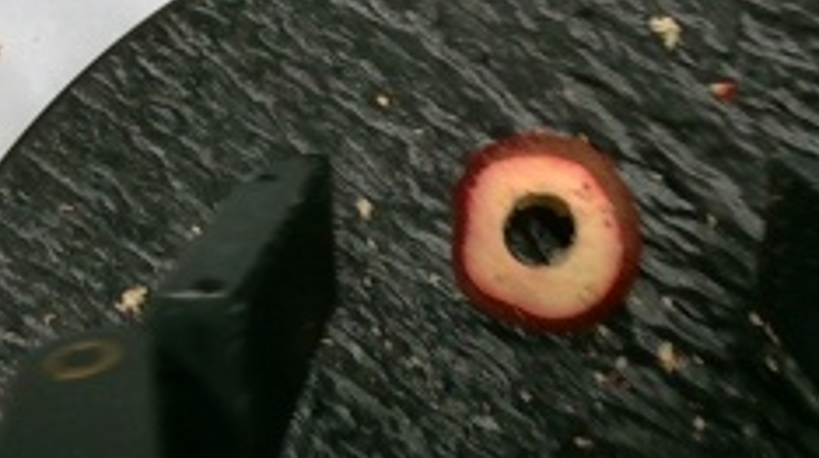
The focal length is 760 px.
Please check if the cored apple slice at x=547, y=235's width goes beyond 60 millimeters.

no

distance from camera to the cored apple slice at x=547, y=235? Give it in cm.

around 11.4 centimeters

